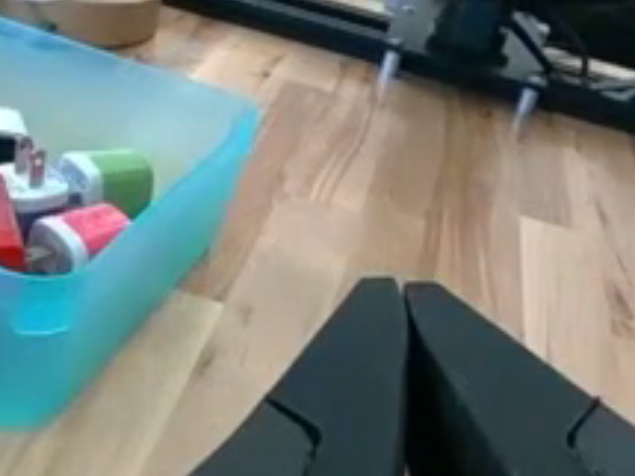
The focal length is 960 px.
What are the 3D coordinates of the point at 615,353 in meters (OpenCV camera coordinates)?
(0.145, 0.055, 0.471)

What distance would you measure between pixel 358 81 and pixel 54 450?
1.365ft

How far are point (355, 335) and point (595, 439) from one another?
27 millimetres

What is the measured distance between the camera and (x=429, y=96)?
698 millimetres

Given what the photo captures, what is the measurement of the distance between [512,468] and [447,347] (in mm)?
22

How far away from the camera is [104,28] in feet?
2.151

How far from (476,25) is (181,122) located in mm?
316

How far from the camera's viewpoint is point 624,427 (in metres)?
0.072

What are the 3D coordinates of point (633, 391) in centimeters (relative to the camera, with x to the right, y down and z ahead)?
(14.6, 7.1, 45.0)

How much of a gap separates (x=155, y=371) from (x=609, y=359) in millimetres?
222

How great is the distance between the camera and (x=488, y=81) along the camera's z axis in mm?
737

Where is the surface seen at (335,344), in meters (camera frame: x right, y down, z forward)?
(0.002, 0.010, 0.089)

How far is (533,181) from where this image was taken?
2.013 feet

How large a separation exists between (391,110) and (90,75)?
23.3 cm

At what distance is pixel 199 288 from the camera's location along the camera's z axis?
17.18 inches

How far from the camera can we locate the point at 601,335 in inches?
18.91

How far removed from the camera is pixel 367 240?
504 mm

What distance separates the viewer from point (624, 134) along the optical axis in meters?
0.725
